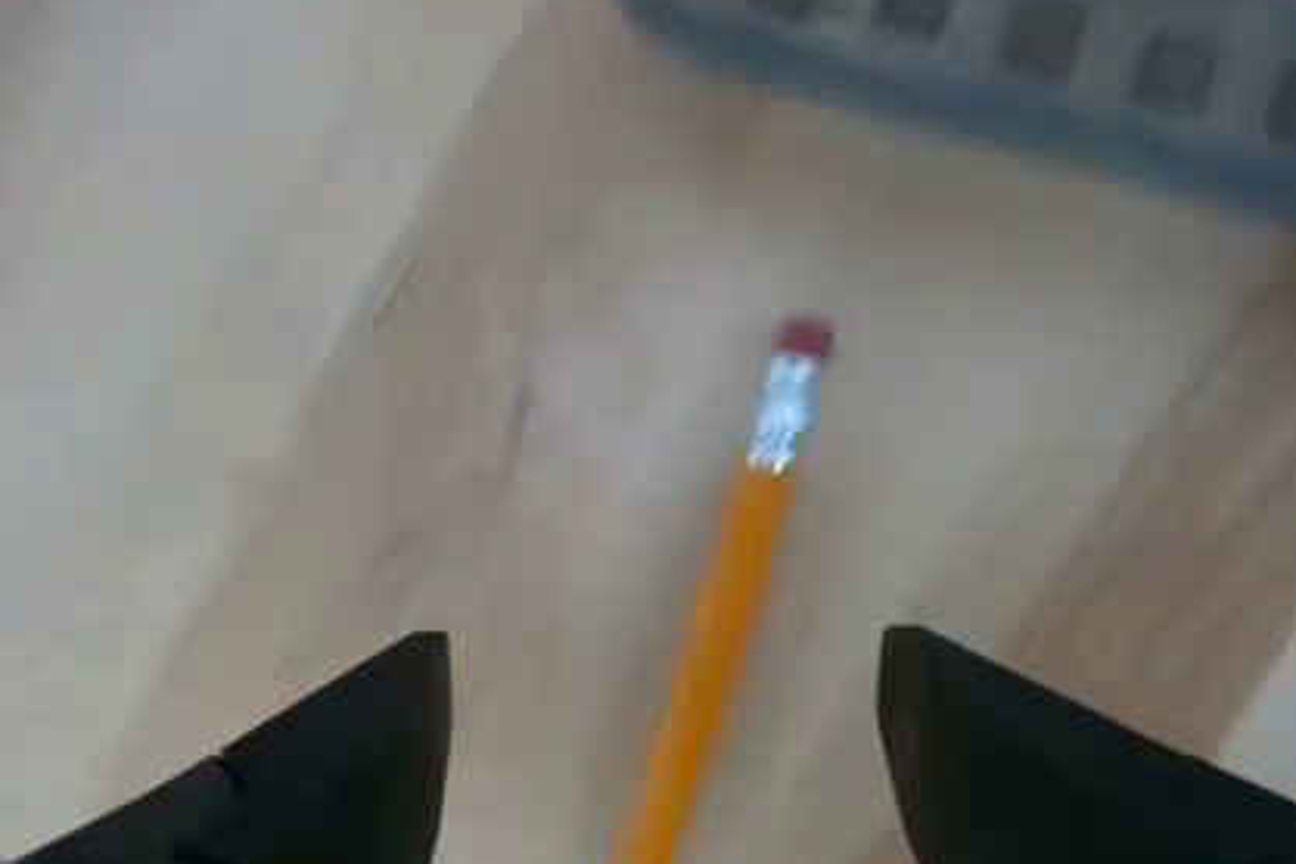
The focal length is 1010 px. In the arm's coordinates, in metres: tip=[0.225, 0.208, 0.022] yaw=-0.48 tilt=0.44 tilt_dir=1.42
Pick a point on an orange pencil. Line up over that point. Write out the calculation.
Orange pencil: pixel (735, 570)
Where the gripper would land: (687, 656)
Gap right in the image ≈ 0.006 m
Gap up in the image ≈ 0.012 m
Image right, in the arm's axes = (cos(yaw), sin(yaw)) = (cos(-0.48), sin(-0.48)) = (0.887, -0.462)
Image up, in the arm's axes = (-sin(yaw), cos(yaw)) = (0.462, 0.887)
Move = gap right × image right + gap up × image up = 0.006 × (0.887, -0.462) + 0.012 × (0.462, 0.887) = (0.011, 0.008) m
Target = tip + move = (0.225, 0.208) + (0.011, 0.008) = (0.236, 0.216) m
Length of the move = √(0.011² + 0.008²) = 0.014 m
Lined up before the move (within 0.02 m)? 0.014 < 0.02, so yes
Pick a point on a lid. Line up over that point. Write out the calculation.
Lid: pixel (1070, 48)
Where the gripper would land: (687, 656)
Gap right in the image ≈ 0.051 m
Gap up in the image ≈ 0.080 m
Image right, in the arm's axes = (cos(yaw), sin(yaw)) = (cos(-0.48), sin(-0.48)) = (0.887, -0.462)
Image up, in the arm's axes = (-sin(yaw), cos(yaw)) = (0.462, 0.887)
Move = gap right × image right + gap up × image up = 0.051 × (0.887, -0.462) + 0.080 × (0.462, 0.887) = (0.082, 0.047) m
Target = tip + move = (0.225, 0.208) + (0.082, 0.047) = (0.307, 0.255) m
Length of the move = √(0.082² + 0.047²) = 0.095 m
Lined up before the move (within 0.02 m)? 0.095 ≥ 0.02, so no
